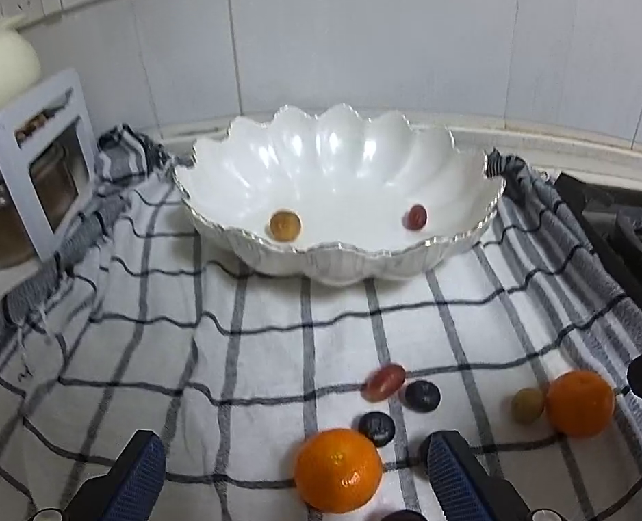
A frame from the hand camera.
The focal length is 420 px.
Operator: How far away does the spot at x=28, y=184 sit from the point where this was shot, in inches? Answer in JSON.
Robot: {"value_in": 12.0}
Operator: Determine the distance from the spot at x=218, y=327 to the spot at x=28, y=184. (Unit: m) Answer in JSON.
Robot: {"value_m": 0.222}
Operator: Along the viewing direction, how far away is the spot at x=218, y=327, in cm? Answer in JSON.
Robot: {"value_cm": 29.3}
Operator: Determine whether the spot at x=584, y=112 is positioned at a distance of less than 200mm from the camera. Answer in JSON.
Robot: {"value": false}
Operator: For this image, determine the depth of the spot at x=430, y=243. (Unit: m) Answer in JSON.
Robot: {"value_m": 0.259}
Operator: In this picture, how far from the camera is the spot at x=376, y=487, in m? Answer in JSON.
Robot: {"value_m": 0.188}
